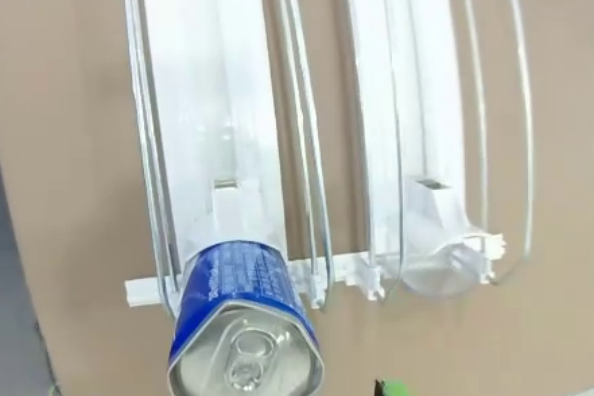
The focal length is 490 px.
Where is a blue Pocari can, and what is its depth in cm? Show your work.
Position in the image: (244, 358)
Endpoints: (174, 338), (315, 338)
Apparent span = 315 - 174 = 141 px
True span ~ 4.7 cm
Distance from the camera = focal length * true span / apparent span = 490 * 4.7 / 141 = 16.3 cm
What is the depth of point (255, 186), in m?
0.272
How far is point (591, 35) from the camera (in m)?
0.252
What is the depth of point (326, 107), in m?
0.265
